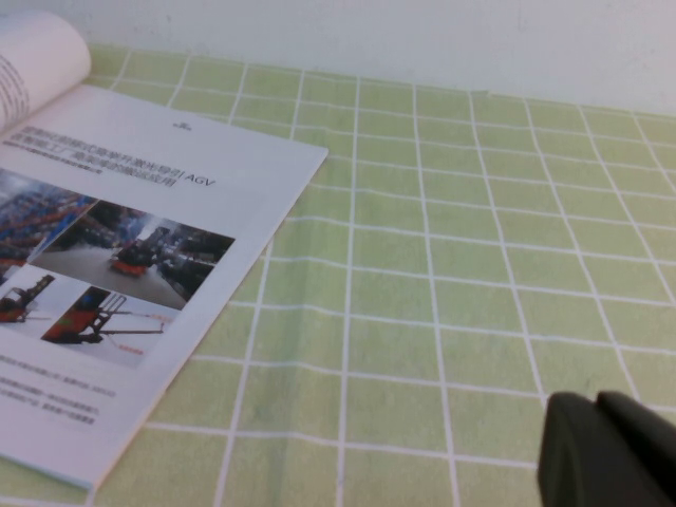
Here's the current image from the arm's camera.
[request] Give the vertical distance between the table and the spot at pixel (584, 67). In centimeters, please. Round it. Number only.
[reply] 3
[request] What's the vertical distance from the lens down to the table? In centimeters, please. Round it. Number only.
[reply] 23
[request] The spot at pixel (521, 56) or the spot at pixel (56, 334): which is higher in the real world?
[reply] spot at pixel (521, 56)
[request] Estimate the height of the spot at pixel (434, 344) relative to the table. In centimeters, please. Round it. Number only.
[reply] 0
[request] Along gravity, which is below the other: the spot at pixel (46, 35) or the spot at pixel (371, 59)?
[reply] spot at pixel (371, 59)
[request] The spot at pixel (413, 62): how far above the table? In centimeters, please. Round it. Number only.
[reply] 2
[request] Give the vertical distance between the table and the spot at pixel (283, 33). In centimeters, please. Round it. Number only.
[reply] 3
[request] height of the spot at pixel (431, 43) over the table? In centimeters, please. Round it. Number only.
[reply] 4
